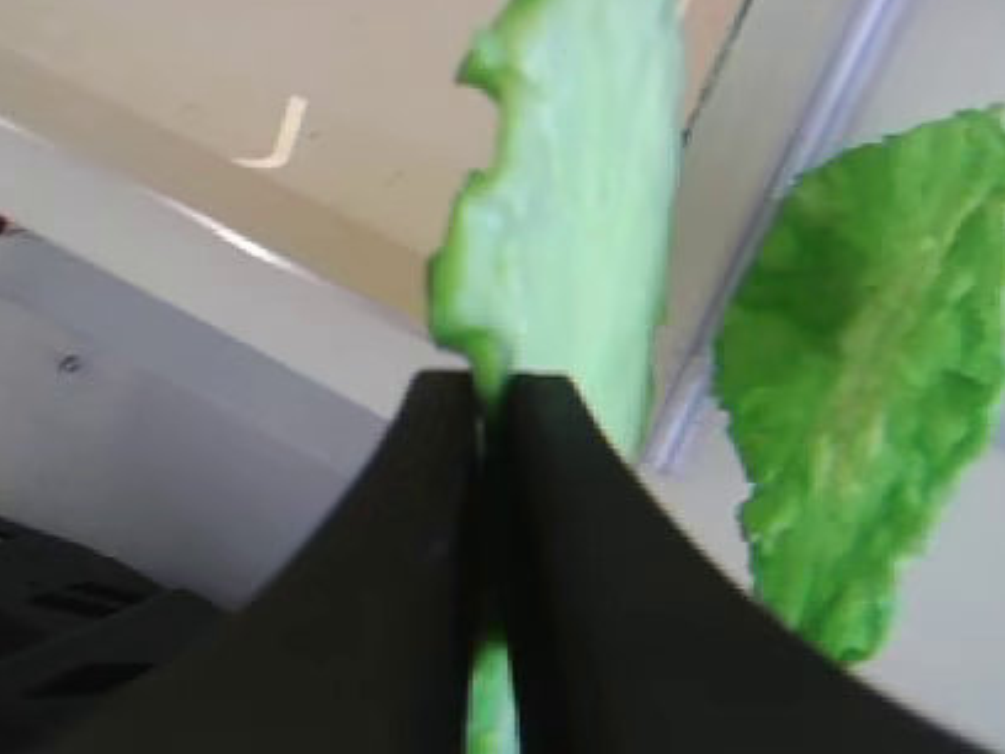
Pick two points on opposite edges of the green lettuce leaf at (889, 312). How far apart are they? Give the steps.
True size ≈ 10.3 cm
Edges: (754, 571), (996, 108)
Size in pixels = sqrt((996 - 754)^2 + (571 - 108)^2) = 522 px
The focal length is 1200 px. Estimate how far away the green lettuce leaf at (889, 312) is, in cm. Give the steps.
Depth = focal length * true size / size in pixels = 1200 * 10.3 / 522 = 23.7 cm
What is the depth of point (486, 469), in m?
0.12
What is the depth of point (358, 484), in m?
0.09
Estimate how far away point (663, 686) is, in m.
0.07
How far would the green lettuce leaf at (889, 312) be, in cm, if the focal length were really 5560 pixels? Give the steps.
Depth = focal length * true size / size in pixels = 5560 * 10.3 / 522 = 109.7 cm
